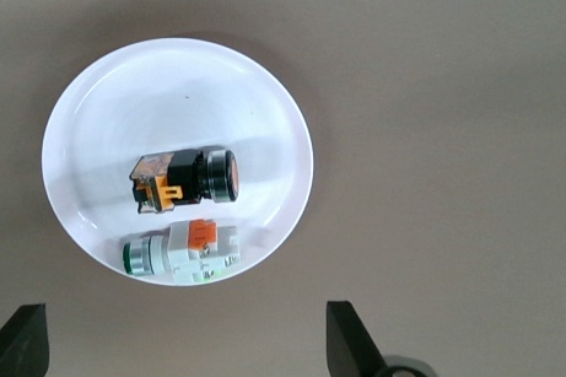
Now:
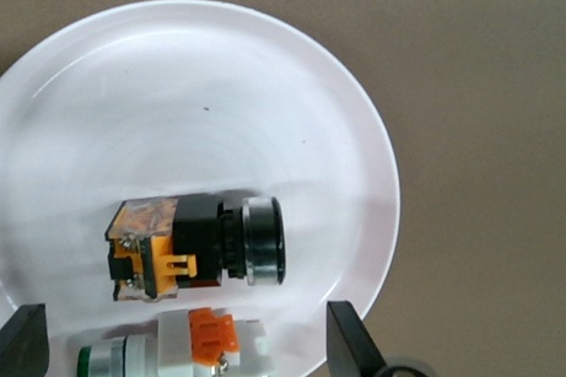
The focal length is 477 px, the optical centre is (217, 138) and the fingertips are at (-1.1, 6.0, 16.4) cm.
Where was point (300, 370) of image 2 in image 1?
[260, 255]
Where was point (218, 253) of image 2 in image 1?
[195, 185]
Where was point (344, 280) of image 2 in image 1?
[286, 200]
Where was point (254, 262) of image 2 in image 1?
[214, 189]
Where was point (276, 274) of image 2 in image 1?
[228, 195]
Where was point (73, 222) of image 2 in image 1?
[114, 169]
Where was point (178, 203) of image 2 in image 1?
[173, 156]
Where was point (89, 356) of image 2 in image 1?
[129, 248]
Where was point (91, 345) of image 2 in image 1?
[130, 242]
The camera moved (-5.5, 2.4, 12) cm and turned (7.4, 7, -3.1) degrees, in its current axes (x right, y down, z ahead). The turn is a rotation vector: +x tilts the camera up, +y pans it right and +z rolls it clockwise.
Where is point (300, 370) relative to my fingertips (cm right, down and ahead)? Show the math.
Same point in image 1: (260, 255)
Lens distortion: small
Corrected for the turn = (260, 255) rotated by (-7.4, -7, 3.1) degrees = (194, 323)
Shift in x = 194 - 300 = -106 px
Pixels from centre = 194 - 217 = -23 px
Depth = (focal length * move right - pixels from centre * move ahead) / shift = (477 * (-5.5) - (-23) * 12) / (-106) = (-2623.5 - (-276)) / (-106) = -2347.5 / (-106) = 22.1 cm
Right of the camera: about 3.9 cm
Down from the camera: about 10.9 cm
From the fingertips = (right, down, depth) - fingertips = (3.9, 10.9, 22.1) - (-1.1, 6.0, 16.4) = (5.0, 4.9, 5.7) cm
Is that point where the fingertips would close? no
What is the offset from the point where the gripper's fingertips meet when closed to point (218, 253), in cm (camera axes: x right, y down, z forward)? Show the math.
Same point in image 1: (195, 185)
Lens distortion: small
Corrected for the turn = (195, 185) rotated by (-7.4, -7, 3.1) degrees = (130, 247)
Shift in x = 130 - 218 = -88 px
Pixels from centre = 130 - 217 = -87 px
Depth = (focal length * move right - pixels from centre * move ahead) / shift = (477 * (-5.5) - (-87) * 12) / (-88) = (-2623.5 - (-1044)) / (-88) = -1579.5 / (-88) = 17.9 cm
Right of the camera = (x - centre x) * depth / focal length = (218 - 217) * 17.9 / 477 = 0.0 cm
Down from the camera = (y - centre y) * depth / focal length = (253 - 138) * 17.9 / 477 = 4.3 cm
From the fingertips = (right, down, depth) - fingertips = (0.0, 4.3, 17.9) - (-1.1, 6.0, 16.4) = (1.1, -1.7, 1.5) cm
Is that point where the fingertips would close? no
